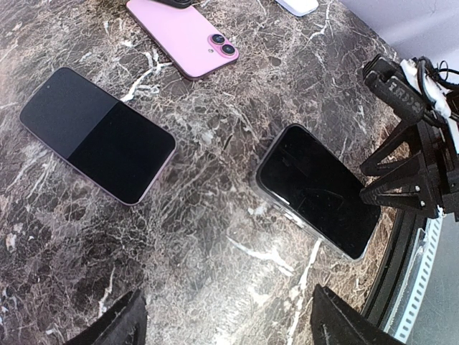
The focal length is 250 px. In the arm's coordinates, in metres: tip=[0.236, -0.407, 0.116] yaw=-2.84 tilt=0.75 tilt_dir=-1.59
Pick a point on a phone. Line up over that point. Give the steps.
Phone: pixel (112, 144)
Going straight down, the gripper lands at: (193, 275)
Gap right in the image: about -0.070 m
Gap up in the image: about 0.104 m
Image right, in the arm's axes = (cos(yaw), sin(yaw)) = (cos(-2.84), sin(-2.84)) = (-0.955, -0.297)
Image up, in the arm's axes = (-sin(yaw), cos(yaw)) = (0.297, -0.955)
Move = gap right * image right + gap up * image up = -0.070 * (-0.955, -0.297) + 0.104 * (0.297, -0.955) = (0.098, -0.079) m
New position = tip + move = (0.236, -0.407) + (0.098, -0.079) = (0.334, -0.486) m
Length of the move = sqrt(0.098^2 + (-0.079)^2) = 0.126 m
Lined up before moving (within 0.02 m)? 0.126 >= 0.02, so no
